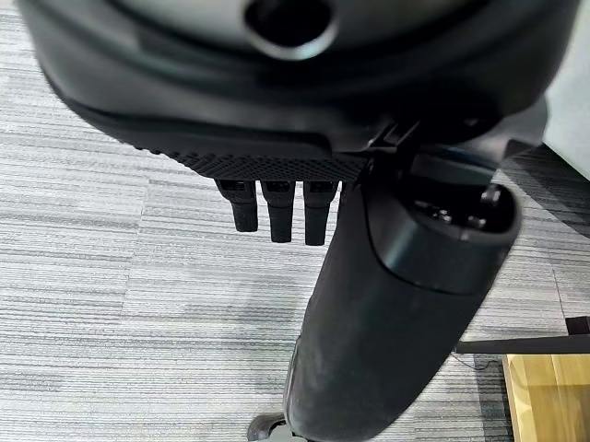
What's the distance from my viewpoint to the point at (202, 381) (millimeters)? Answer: 489 mm.
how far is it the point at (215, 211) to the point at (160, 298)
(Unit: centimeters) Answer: 19.7 cm.
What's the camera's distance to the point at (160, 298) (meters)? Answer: 0.522 m.
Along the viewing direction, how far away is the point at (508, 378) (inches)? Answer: 18.5 in.
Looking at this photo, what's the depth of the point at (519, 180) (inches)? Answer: 27.6 in.
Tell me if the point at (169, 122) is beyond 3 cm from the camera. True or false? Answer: True.
